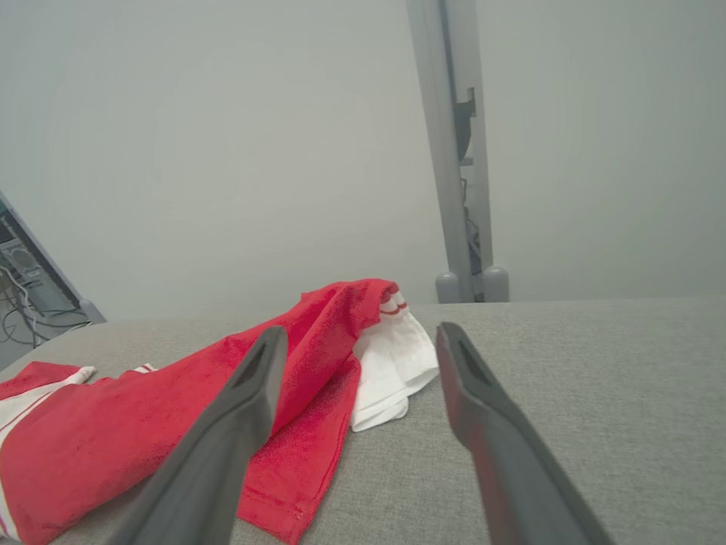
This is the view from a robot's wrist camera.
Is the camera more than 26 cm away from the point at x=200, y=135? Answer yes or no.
Yes.
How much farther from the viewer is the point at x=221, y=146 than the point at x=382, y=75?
11.0 cm.
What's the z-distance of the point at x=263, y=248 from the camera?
67.4 cm.
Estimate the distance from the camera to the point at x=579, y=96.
43.2 cm.
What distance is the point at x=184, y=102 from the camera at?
56.5 cm.
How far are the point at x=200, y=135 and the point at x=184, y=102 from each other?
4.8 cm.
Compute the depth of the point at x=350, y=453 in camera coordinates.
21.1 cm.
